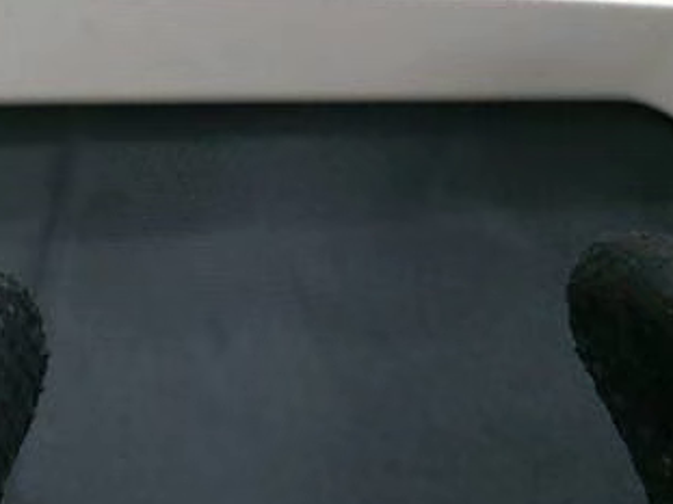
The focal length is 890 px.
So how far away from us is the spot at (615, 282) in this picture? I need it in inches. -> About 3.8 in.
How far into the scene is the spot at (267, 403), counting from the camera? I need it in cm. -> The depth is 16.9 cm.
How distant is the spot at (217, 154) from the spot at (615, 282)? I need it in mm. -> approx 132 mm
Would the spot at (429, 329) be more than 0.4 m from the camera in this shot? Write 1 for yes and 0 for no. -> 0
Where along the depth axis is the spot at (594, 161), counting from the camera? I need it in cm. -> 24.8 cm from the camera.
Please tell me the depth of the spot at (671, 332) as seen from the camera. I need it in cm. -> It's roughly 8.7 cm from the lens.
